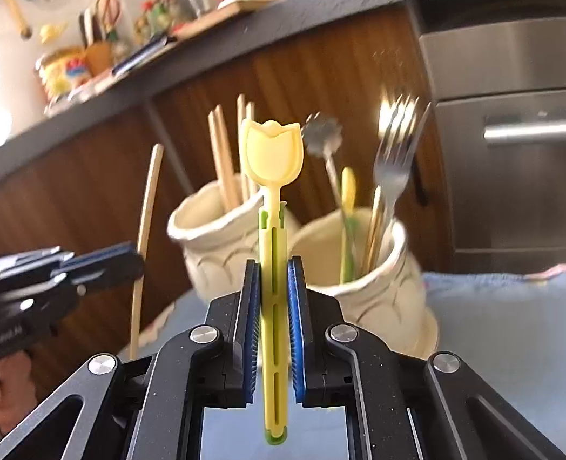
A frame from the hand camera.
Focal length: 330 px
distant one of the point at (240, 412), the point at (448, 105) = The point at (448, 105).
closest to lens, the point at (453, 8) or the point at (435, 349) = The point at (435, 349).
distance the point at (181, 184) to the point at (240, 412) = 0.483 m.
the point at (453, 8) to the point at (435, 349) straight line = 0.335 m.
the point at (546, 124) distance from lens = 0.237 m.
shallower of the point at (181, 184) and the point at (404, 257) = The point at (404, 257).
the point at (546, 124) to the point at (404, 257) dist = 0.225 m.
